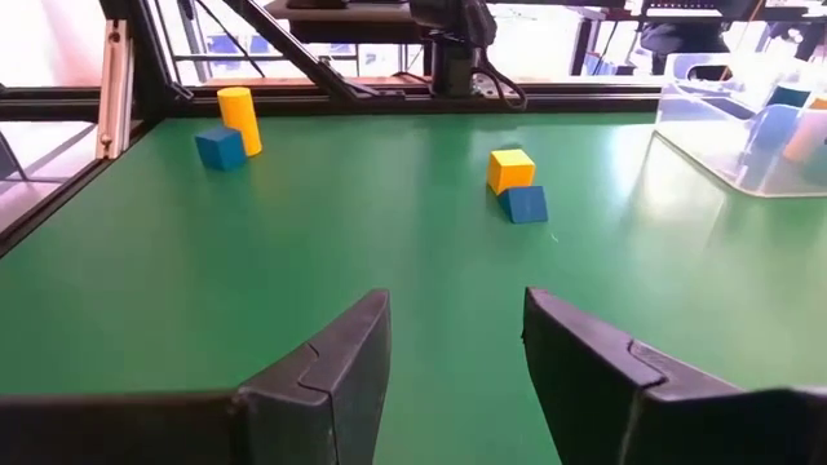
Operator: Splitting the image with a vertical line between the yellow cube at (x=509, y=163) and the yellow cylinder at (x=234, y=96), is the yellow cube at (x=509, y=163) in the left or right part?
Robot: Right.
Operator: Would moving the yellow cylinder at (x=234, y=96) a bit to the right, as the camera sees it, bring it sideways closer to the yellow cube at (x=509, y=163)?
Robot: Yes.
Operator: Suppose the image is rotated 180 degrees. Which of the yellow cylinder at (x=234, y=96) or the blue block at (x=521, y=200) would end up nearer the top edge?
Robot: The blue block.
